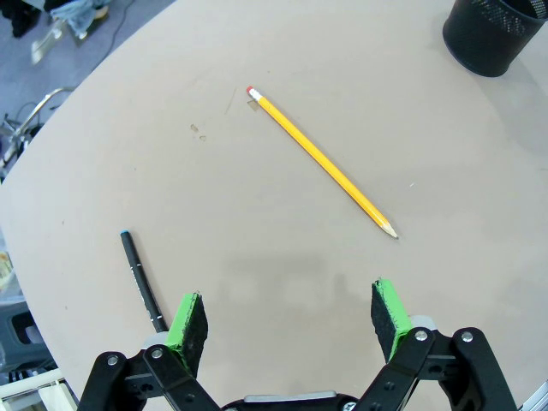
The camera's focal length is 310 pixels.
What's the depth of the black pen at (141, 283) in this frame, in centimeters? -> 26.2
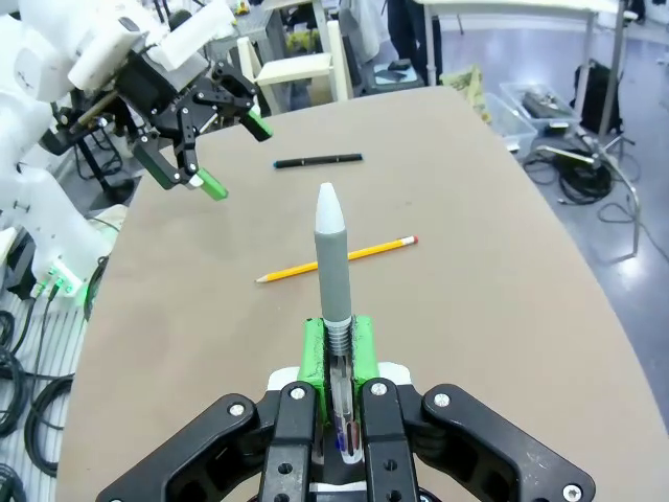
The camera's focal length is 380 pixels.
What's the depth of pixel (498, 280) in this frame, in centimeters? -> 35.8
